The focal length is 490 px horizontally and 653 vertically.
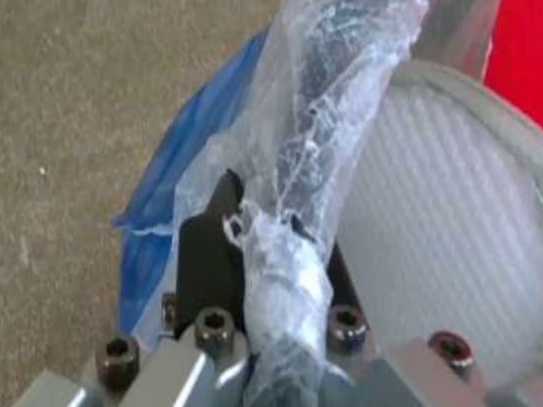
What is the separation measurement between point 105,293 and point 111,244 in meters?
0.033

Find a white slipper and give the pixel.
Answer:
[463,227]

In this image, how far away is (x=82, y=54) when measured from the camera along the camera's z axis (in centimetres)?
44.0

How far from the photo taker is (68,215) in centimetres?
37.8

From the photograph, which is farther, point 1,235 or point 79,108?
point 79,108

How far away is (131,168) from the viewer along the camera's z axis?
42.2 cm

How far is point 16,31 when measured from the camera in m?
0.416

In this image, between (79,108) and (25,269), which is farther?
(79,108)

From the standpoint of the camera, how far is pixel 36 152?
1.259ft

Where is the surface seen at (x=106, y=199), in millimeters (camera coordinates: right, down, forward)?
(-142, -3, 400)

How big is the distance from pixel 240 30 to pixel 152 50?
0.371 ft

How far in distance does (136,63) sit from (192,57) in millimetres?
62

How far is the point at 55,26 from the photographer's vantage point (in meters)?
0.437

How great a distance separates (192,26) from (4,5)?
18.9 centimetres

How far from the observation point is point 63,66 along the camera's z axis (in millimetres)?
426

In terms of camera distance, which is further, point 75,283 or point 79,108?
point 79,108

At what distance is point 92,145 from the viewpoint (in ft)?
1.349

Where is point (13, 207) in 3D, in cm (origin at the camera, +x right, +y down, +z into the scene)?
(-20.5, 0.2, 35.9)
